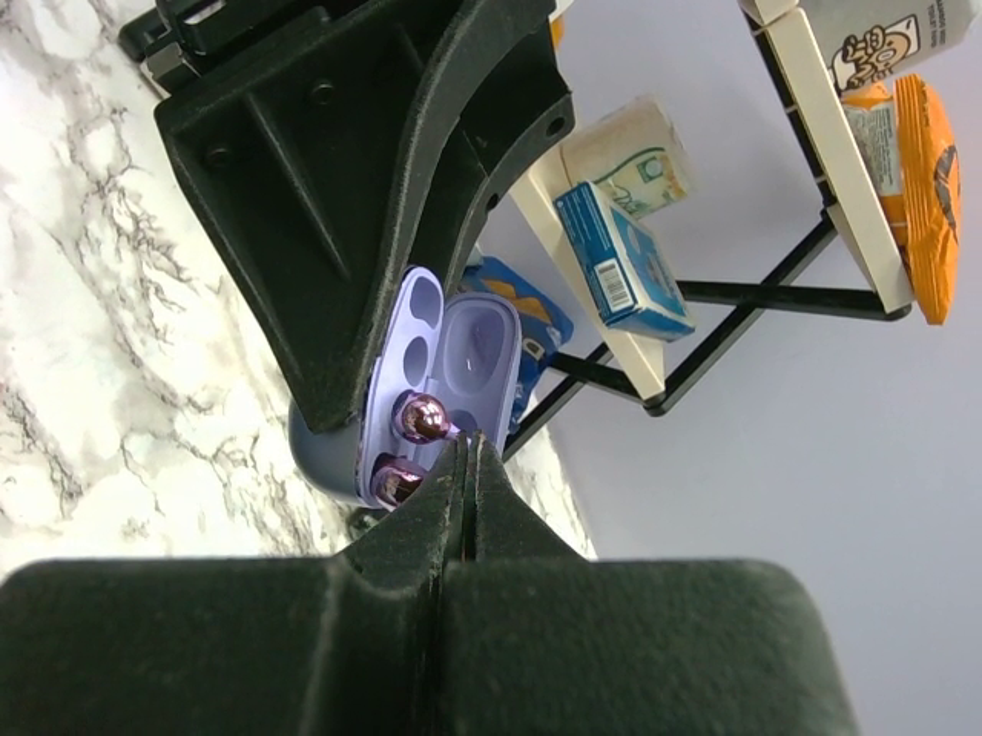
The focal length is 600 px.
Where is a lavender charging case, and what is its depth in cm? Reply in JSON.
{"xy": [454, 353], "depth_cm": 17.1}
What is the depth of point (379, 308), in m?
0.14
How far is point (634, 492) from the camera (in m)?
0.80
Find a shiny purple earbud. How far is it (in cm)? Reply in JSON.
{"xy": [421, 420], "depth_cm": 14.7}
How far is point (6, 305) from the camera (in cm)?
34.8
